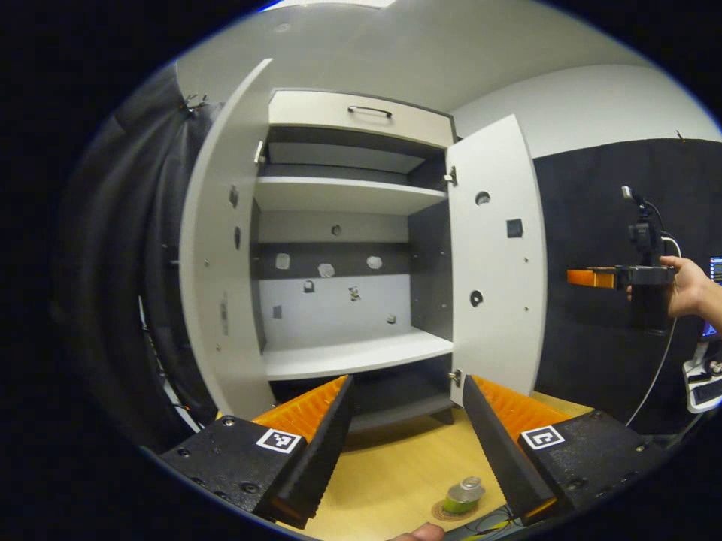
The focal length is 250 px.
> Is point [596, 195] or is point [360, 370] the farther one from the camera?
point [596, 195]
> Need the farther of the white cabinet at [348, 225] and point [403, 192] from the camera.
white cabinet at [348, 225]
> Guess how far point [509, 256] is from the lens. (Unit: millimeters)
378
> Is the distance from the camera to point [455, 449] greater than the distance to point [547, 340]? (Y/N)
N
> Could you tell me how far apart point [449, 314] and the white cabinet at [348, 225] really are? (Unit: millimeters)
433
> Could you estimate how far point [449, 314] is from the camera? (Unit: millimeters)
582
